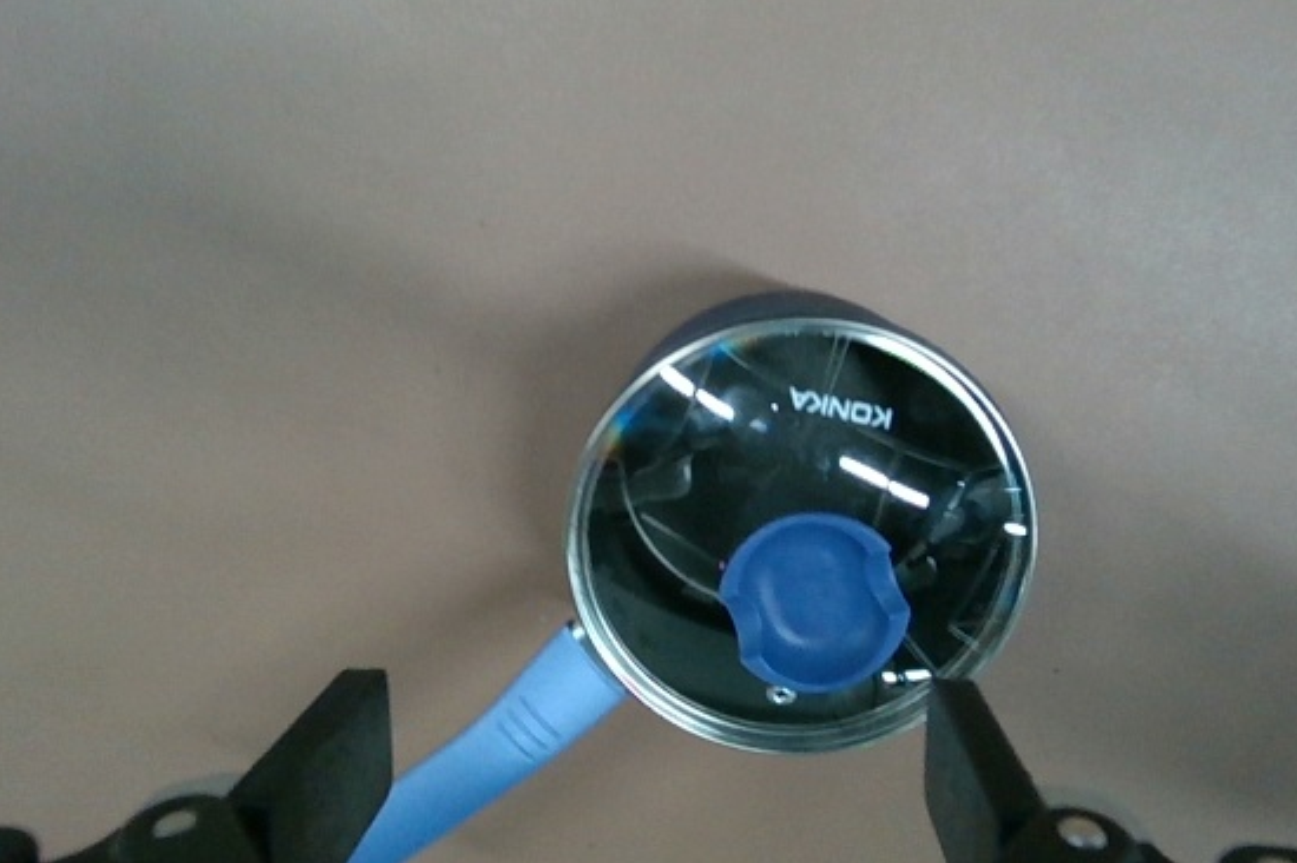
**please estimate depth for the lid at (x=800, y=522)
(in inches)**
About 10.9 inches.

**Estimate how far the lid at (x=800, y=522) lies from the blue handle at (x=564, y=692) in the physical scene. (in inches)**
About 5.2 inches.

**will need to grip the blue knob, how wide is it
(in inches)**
About 2.0 inches.

